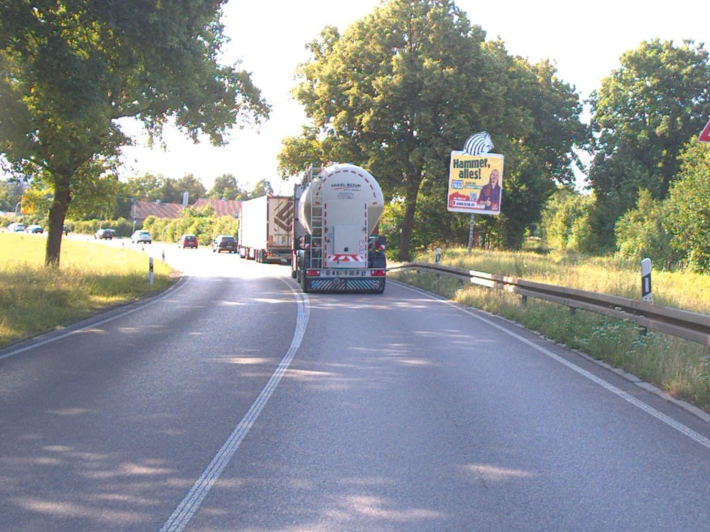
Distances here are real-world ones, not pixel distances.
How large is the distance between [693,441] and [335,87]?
138 feet

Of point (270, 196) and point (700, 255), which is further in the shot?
point (270, 196)

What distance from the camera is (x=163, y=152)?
45125 mm

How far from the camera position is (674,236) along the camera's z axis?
36.9 meters

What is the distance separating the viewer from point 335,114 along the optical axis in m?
47.5

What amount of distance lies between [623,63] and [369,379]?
62.5m

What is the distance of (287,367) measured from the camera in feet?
37.8

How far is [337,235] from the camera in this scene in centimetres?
2762

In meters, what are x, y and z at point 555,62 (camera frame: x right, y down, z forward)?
(16.40, -15.93, 74.65)

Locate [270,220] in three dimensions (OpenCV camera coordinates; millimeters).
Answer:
(-5026, -2563, 55988)

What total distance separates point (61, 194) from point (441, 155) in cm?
1724

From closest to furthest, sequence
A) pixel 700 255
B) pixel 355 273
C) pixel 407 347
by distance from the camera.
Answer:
pixel 407 347 → pixel 355 273 → pixel 700 255

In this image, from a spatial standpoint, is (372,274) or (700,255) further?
(700,255)

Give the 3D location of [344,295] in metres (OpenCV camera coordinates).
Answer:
(-0.29, 0.81, 27.01)

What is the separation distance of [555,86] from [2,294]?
6060 cm

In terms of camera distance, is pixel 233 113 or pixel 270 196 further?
pixel 270 196

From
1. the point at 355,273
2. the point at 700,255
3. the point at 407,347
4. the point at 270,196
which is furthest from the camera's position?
the point at 270,196

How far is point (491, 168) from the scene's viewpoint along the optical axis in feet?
143

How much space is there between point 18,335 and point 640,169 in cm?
5391

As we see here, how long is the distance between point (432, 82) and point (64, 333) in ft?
101

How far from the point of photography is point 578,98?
243 feet

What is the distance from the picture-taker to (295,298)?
2516 cm

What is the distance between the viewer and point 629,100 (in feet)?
219
